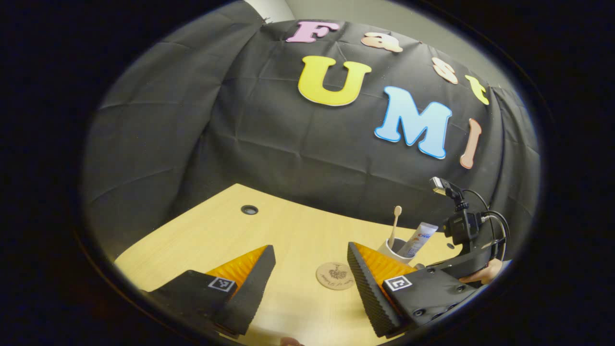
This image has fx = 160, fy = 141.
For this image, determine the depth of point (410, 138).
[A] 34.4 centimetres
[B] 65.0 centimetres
B

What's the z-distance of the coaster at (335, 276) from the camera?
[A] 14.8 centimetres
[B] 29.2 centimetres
B

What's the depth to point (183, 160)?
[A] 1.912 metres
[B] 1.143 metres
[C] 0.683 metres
C

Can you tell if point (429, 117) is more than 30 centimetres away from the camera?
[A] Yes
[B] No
A

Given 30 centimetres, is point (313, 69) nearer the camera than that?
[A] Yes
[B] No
B

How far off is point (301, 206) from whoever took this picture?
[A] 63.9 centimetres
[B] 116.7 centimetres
A

